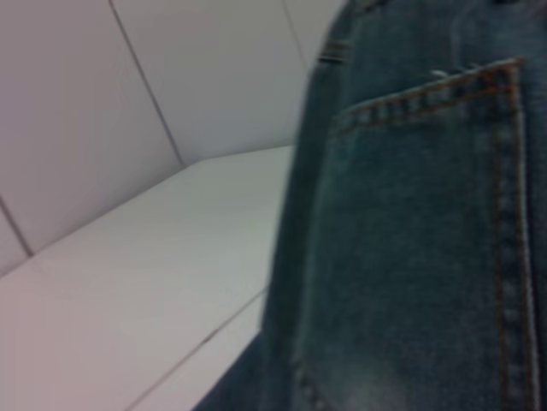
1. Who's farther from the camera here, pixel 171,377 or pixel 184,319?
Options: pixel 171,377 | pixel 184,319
pixel 184,319
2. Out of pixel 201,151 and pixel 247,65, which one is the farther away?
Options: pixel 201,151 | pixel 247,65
pixel 201,151
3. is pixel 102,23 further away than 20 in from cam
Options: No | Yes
Yes
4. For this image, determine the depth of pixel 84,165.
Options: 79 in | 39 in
39 in
